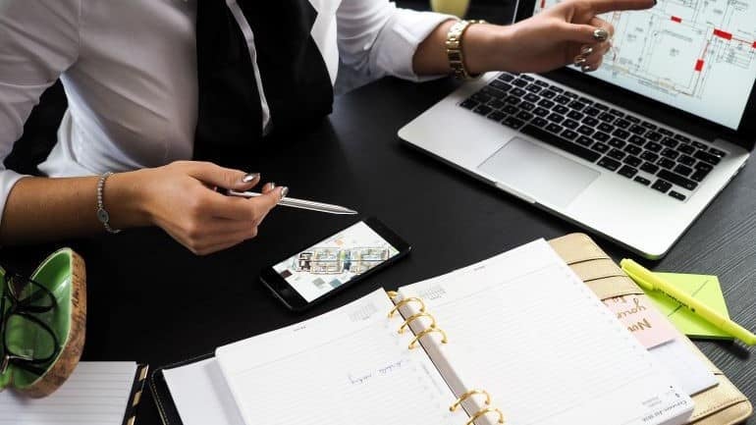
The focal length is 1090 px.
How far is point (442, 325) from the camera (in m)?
0.897
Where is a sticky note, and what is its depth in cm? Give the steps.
Pixel: (699, 292)
Endpoints: (656, 273), (731, 338)
Span in pixels = √((731 - 656)² + (338 - 273)²) = 99 px
Real span ≈ 8.6 cm
Depth = focal length · real span / span in pixels = 1090 · 8.6 / 99 = 94.7 cm
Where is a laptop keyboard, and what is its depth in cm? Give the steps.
Pixel: (597, 133)
Endpoints: (479, 90), (707, 175)
Span in pixels = √((707 - 479)² + (175 - 90)²) = 243 px
Real span ≈ 24.6 cm
Depth = focal length · real span / span in pixels = 1090 · 24.6 / 243 = 110.3 cm
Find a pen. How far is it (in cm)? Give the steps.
Pixel: (299, 203)
Endpoints: (226, 191), (356, 213)
Span in pixels = √((356 - 226)² + (213 - 191)²) = 132 px
Real span ≈ 12.3 cm
Depth = focal length · real span / span in pixels = 1090 · 12.3 / 132 = 101.6 cm
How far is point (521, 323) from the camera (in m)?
0.901
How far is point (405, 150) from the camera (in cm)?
112.3
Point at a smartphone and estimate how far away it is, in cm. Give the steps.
Pixel: (333, 264)
Endpoints: (272, 292), (398, 237)
Span in pixels = √((398 - 272)² + (292 - 237)²) = 137 px
Real span ≈ 12.4 cm
Depth = focal length · real span / span in pixels = 1090 · 12.4 / 137 = 98.7 cm
